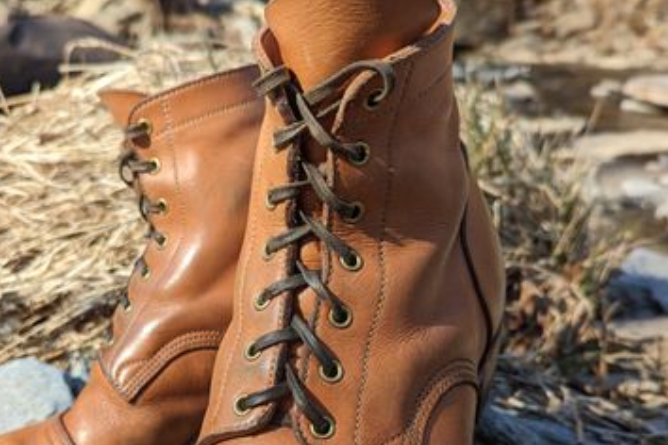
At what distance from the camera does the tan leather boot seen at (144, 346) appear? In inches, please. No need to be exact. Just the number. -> 23
